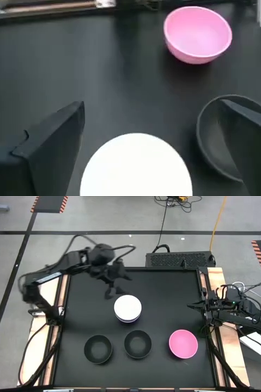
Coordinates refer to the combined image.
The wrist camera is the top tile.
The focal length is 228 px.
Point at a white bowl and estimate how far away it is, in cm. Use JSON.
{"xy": [133, 165], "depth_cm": 32.4}
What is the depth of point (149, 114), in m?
0.483
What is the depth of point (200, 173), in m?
0.422
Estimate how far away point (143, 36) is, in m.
0.595
